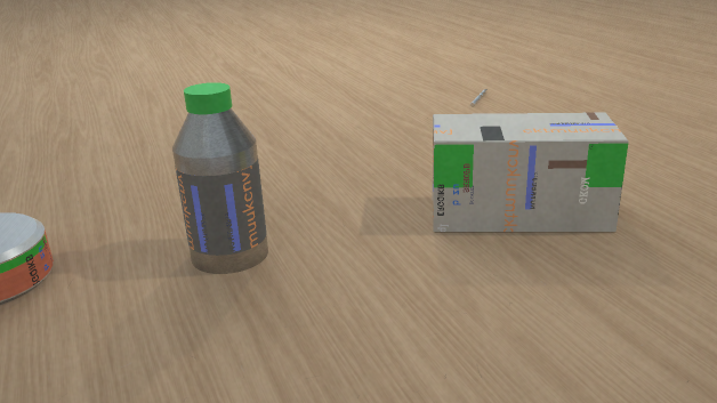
Between the spot at 48,171 and the box at 526,172, the object deeper in the scene is the spot at 48,171.
The estimated depth of the bottle at 219,184 from the camera is 44.6 cm.
The camera sees the spot at 575,137 at a depth of 48.2 cm.
The distance from the camera to the spot at 417,187 is 59.6 cm.
From the lens, the spot at 252,291 is about 45.1 cm away.
